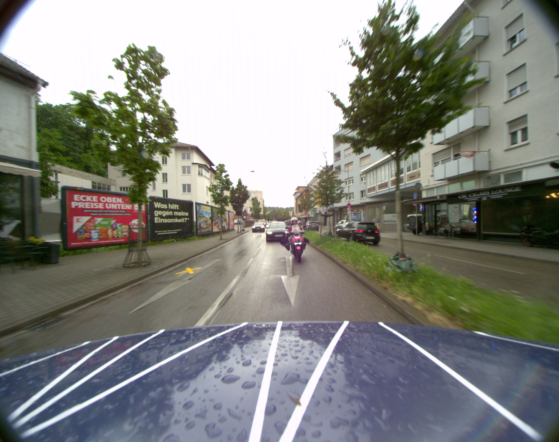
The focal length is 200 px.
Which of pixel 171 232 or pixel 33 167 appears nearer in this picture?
pixel 33 167

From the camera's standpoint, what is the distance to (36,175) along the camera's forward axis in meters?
6.60

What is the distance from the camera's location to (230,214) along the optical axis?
2825 centimetres

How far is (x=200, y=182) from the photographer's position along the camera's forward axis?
44.7 metres

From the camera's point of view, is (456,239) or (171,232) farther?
(456,239)

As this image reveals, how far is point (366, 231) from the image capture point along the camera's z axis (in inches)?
433

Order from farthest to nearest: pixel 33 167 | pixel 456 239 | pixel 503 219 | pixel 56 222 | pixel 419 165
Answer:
1. pixel 419 165
2. pixel 456 239
3. pixel 503 219
4. pixel 56 222
5. pixel 33 167

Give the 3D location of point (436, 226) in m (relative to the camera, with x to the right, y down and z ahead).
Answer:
(13.79, 0.34, 17.34)

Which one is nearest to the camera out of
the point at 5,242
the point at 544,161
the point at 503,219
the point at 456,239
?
the point at 5,242

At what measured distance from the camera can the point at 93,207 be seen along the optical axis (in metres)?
9.50

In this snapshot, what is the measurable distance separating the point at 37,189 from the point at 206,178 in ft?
134

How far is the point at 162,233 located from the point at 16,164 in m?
6.65

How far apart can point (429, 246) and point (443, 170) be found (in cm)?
606

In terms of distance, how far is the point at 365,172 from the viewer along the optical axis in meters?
29.7

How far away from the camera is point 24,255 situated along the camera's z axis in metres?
5.98

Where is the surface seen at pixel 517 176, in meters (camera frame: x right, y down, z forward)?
(13.44, -2.68, 11.14)

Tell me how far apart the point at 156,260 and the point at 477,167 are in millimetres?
18734

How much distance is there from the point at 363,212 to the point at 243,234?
2078 centimetres

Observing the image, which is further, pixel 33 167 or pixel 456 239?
pixel 456 239

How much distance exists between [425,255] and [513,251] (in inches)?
194

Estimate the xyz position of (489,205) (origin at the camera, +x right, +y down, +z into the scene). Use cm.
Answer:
(1333, -112, 1252)

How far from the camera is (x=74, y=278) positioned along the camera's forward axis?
19.5 ft

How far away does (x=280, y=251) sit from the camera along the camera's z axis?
34.5 feet
